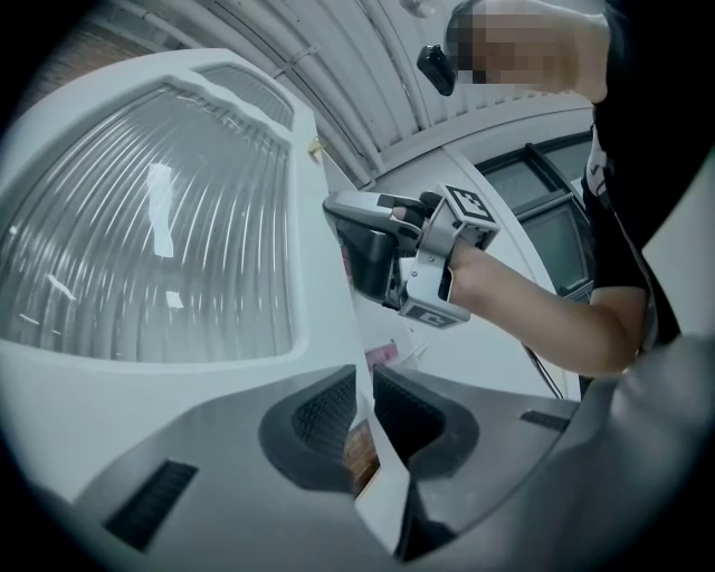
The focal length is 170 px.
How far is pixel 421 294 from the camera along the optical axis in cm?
13.6

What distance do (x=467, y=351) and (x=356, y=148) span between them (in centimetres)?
156.5

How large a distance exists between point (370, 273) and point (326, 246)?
0.183 ft

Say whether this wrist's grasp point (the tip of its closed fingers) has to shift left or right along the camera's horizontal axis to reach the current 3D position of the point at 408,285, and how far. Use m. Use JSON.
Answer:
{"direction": "right", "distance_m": 0.032}

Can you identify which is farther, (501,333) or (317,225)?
(501,333)

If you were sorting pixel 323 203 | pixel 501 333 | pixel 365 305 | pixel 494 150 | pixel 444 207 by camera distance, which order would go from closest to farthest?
1. pixel 444 207
2. pixel 323 203
3. pixel 365 305
4. pixel 501 333
5. pixel 494 150

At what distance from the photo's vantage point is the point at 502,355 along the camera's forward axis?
0.664 m

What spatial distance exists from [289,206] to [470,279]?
0.627 ft

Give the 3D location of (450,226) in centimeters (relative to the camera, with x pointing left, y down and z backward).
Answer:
(-8.1, -5.4, -13.7)

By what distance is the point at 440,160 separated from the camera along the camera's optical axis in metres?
1.229

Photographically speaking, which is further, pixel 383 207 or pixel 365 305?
pixel 365 305

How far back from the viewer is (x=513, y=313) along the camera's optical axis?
13.7cm

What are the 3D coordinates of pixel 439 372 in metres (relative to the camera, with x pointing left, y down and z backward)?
(-0.398, 0.442, -0.757)

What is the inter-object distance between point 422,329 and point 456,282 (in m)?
0.724

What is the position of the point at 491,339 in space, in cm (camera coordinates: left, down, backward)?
(-64.9, 26.8, -70.3)

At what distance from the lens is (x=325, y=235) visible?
0.548ft

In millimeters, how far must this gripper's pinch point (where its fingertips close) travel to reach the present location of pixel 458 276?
112

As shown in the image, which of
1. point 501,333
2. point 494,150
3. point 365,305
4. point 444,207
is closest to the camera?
point 444,207

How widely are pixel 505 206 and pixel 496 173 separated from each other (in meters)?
0.897

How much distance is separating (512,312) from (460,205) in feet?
0.398

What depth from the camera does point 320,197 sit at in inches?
7.06

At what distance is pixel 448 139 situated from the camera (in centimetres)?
114.2

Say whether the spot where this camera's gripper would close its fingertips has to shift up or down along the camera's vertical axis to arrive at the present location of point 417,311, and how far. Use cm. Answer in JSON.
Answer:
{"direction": "up", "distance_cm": 2.9}

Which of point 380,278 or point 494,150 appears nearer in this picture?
point 380,278

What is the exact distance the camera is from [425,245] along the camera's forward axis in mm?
145

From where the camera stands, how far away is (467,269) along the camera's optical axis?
0.148 meters

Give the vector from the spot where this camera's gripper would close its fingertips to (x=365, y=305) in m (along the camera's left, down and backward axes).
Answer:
(-0.009, 0.016, -0.475)
